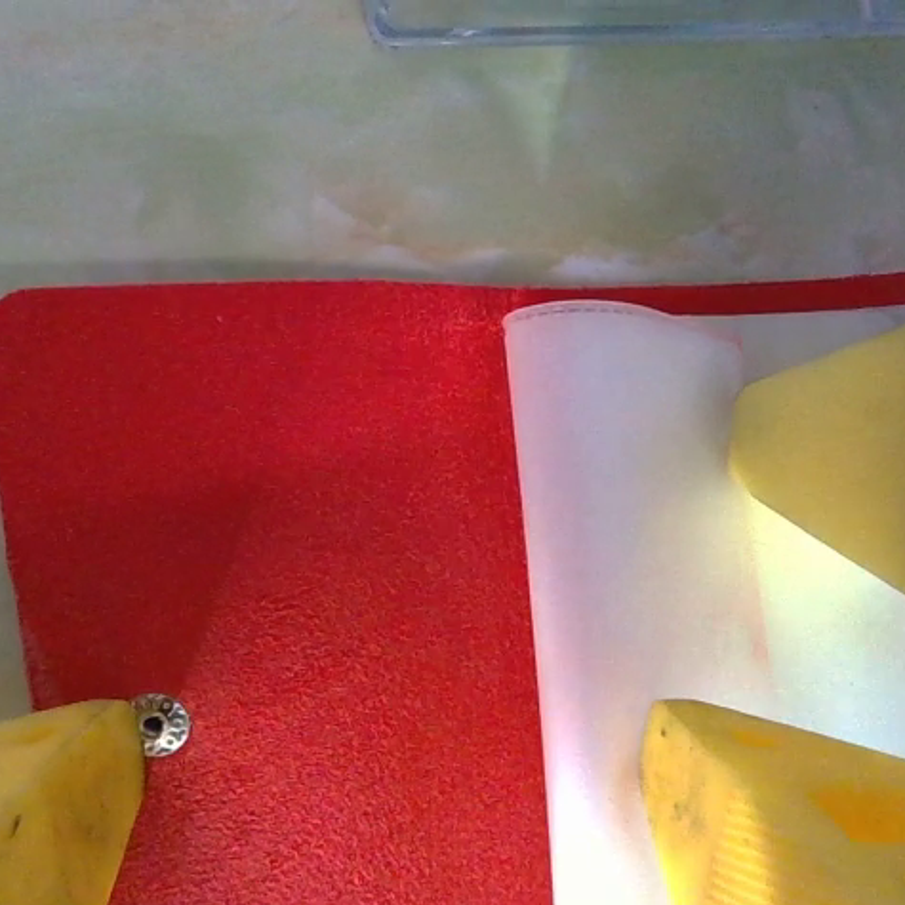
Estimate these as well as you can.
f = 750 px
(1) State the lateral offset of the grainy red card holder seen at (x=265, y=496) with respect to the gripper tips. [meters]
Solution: Left by 0.016 m.
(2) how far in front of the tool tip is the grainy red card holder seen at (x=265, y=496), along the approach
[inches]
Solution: 0.6 in.
